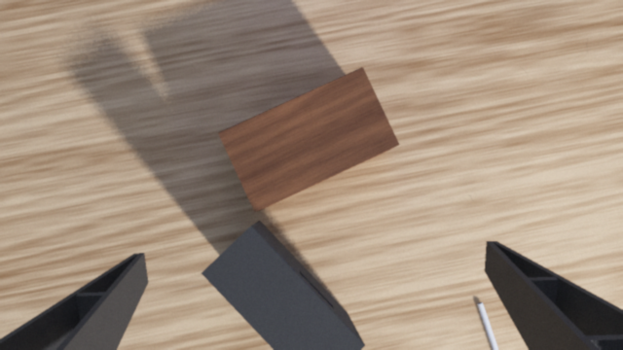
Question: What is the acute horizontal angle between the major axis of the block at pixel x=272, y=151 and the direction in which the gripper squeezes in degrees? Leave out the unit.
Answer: 23

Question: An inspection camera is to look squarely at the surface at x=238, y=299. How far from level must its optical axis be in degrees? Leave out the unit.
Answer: 90

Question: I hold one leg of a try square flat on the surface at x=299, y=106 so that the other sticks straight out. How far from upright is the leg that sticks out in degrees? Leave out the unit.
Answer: 0

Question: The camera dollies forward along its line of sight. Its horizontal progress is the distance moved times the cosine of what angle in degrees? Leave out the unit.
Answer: 86

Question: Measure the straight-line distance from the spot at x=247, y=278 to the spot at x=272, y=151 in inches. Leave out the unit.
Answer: 3

